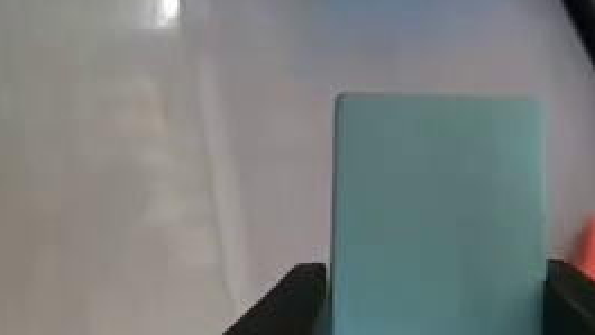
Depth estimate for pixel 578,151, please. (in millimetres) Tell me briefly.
The camera sees pixel 578,151 at a depth of 313mm.
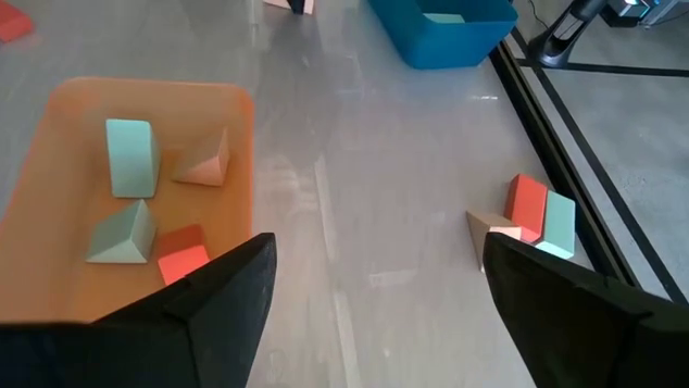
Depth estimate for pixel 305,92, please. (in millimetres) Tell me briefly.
The camera sees pixel 305,92 at a depth of 364mm.
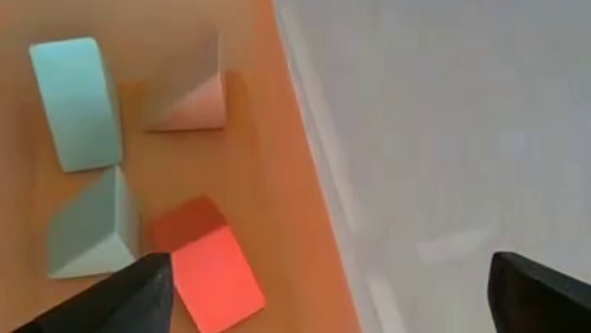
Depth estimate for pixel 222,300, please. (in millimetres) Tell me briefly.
The camera sees pixel 222,300 at a depth of 211mm.
